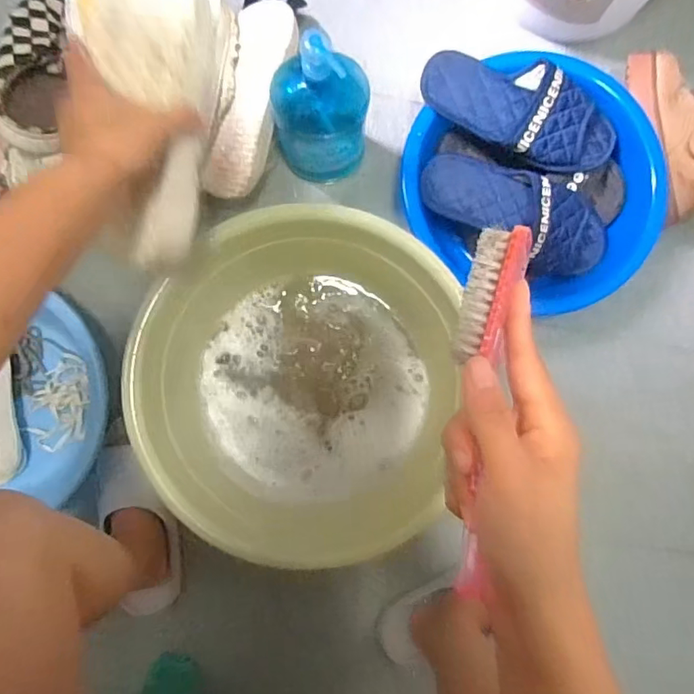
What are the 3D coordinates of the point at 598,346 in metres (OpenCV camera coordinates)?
(0.367, 0.000, 0.749)

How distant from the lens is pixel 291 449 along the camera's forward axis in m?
0.715

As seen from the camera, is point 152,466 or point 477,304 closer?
point 477,304

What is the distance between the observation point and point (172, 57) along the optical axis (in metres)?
0.417

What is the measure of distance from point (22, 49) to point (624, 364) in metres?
0.900

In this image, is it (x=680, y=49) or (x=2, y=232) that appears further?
(x=680, y=49)

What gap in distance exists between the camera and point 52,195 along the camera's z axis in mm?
320

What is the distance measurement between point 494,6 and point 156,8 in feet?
1.862

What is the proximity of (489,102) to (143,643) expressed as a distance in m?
0.832

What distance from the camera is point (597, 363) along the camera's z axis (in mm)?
746

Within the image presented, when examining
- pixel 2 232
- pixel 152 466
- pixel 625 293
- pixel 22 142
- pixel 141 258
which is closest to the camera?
pixel 2 232

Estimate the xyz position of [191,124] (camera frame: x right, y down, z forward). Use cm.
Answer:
(-12.3, -17.7, 42.8)

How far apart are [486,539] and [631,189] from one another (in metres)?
0.640

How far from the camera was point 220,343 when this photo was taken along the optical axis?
0.716 meters

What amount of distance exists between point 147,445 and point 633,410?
2.174 ft

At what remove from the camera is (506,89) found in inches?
26.51

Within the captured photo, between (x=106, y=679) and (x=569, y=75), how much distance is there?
0.957 m

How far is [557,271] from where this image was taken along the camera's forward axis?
2.320 feet

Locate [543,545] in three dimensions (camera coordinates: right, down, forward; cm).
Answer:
(8.7, 8.7, 22.6)

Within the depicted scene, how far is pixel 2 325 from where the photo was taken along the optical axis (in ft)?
0.970

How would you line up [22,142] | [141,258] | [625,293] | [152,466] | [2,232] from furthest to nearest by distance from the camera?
[625,293], [22,142], [152,466], [141,258], [2,232]

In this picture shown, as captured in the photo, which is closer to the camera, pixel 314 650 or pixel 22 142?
pixel 22 142

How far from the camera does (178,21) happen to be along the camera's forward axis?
41.4 cm
